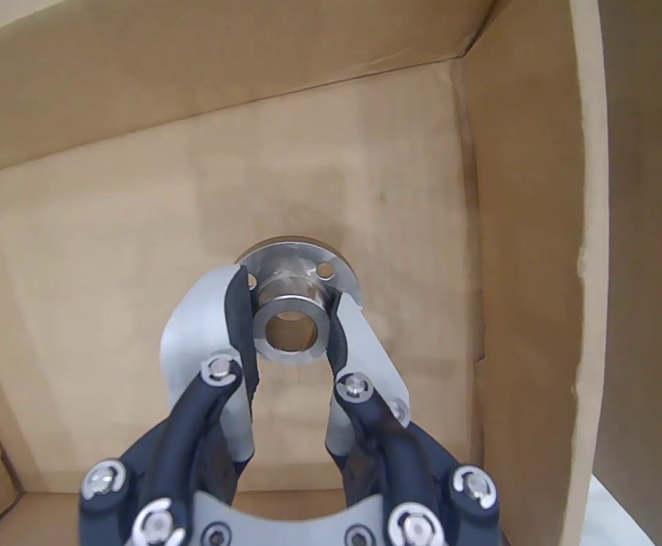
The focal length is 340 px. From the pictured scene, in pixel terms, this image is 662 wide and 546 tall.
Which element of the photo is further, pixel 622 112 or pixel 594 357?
pixel 622 112

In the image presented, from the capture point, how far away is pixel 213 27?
0.363ft

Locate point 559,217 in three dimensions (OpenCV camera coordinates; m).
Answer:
(0.064, -0.016, 0.103)

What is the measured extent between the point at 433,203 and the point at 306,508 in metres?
0.168

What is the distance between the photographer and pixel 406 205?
0.156 m

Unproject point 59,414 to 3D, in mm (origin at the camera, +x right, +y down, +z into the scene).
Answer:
(-164, 85, 176)

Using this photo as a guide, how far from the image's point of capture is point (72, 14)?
9.2 cm

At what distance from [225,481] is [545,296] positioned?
110mm

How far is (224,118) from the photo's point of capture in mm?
152

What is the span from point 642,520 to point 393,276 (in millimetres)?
140

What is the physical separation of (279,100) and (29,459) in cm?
26.4

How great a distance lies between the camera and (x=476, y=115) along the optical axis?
0.139 meters

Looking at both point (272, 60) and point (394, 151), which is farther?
point (394, 151)

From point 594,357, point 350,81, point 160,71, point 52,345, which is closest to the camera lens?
point 594,357

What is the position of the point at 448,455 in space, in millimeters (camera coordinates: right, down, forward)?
(28, 44, 81)

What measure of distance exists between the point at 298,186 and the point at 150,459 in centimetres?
12.2

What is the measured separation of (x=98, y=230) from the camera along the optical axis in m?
0.160

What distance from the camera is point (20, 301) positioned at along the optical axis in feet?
0.540

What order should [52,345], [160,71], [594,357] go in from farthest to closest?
[52,345] > [160,71] > [594,357]

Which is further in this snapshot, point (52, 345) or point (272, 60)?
point (52, 345)

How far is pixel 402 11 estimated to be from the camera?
0.118 meters

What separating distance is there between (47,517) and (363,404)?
235mm

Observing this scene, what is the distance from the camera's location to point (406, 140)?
5.95 inches
